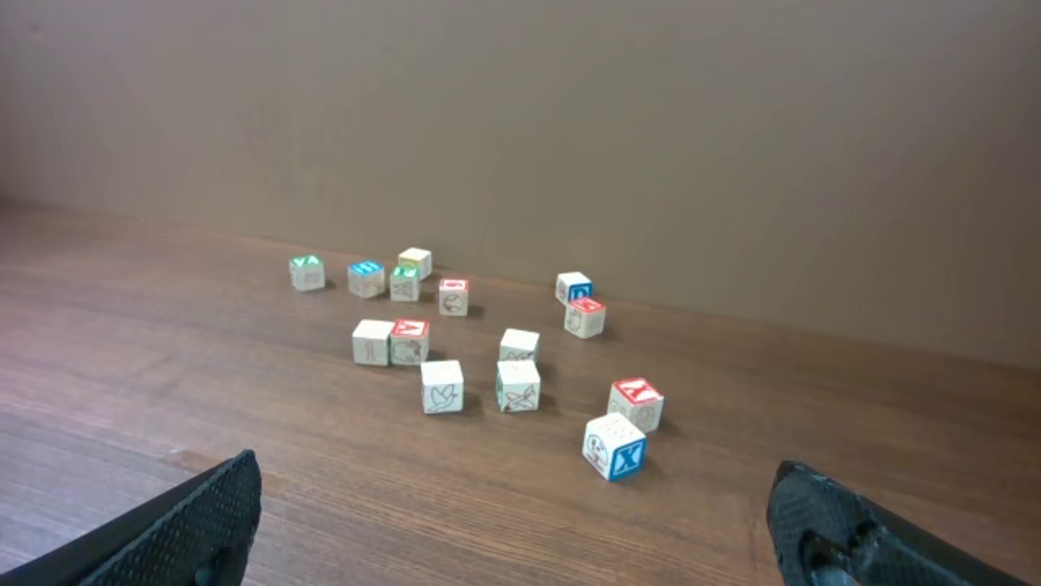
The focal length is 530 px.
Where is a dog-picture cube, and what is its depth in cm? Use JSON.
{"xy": [638, 401], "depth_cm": 39.3}
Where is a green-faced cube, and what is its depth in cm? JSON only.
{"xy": [304, 266], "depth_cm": 58.3}
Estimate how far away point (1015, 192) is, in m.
0.492
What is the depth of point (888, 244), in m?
0.537
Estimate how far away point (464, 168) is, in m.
0.623
